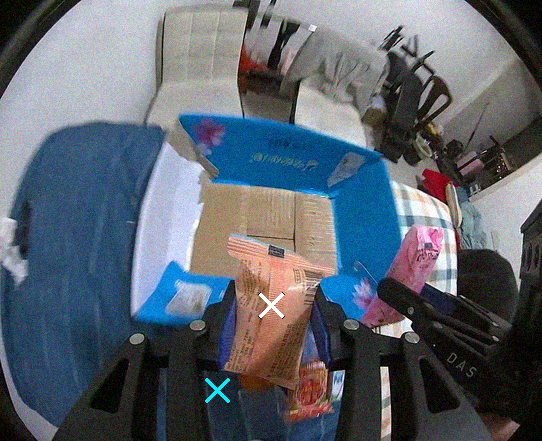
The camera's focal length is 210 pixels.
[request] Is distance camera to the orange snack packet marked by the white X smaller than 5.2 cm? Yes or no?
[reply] no
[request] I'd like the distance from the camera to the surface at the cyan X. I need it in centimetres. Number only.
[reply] 23.5
